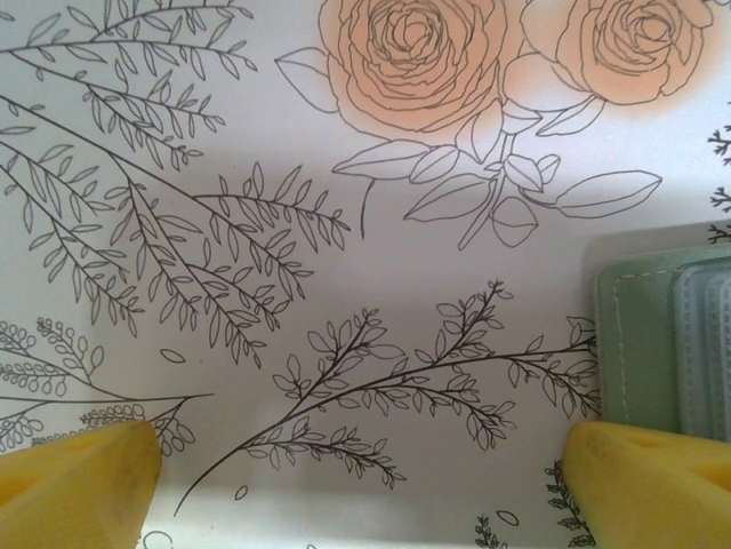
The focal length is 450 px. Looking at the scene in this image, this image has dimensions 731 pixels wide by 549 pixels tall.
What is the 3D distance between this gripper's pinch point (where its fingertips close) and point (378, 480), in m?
0.010

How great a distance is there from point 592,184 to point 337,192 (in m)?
0.051

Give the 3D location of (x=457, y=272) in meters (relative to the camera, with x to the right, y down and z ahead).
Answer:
(0.018, -0.001, 0.091)

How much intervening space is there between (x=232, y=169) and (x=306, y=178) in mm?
16

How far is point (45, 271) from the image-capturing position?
97mm

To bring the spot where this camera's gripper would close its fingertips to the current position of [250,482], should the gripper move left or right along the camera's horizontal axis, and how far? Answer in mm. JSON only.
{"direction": "left", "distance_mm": 28}

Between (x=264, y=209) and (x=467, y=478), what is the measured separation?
71 mm

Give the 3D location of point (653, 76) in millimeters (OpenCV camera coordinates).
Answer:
(55, -39, 85)

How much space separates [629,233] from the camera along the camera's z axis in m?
0.088

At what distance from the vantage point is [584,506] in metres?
0.090

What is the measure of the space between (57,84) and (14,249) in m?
0.037

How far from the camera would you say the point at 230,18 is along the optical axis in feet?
0.295

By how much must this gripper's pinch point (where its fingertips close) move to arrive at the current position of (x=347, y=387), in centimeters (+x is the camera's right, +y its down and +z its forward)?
(-0.6, -1.1, 0.1)

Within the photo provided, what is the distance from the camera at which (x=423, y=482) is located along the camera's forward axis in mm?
95

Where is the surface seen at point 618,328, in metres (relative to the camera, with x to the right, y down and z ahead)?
(0.049, 0.011, 0.087)

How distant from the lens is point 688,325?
80 millimetres

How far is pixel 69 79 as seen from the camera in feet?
0.306

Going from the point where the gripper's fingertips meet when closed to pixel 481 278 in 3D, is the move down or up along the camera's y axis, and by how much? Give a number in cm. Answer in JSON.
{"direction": "up", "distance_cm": 3.4}

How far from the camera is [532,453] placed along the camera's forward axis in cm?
9.3

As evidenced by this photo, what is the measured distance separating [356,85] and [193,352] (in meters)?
0.066

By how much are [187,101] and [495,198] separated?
66 mm

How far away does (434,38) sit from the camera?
0.087 meters
